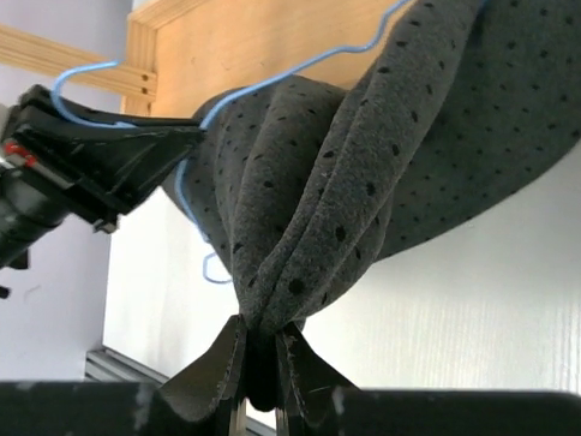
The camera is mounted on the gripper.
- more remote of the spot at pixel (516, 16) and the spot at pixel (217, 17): The spot at pixel (217, 17).
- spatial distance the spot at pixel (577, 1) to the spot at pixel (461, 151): 11.6 cm.
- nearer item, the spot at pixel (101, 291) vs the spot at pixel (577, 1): The spot at pixel (577, 1).
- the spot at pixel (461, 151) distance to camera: 36.1 cm.
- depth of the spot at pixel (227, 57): 64.3 cm.
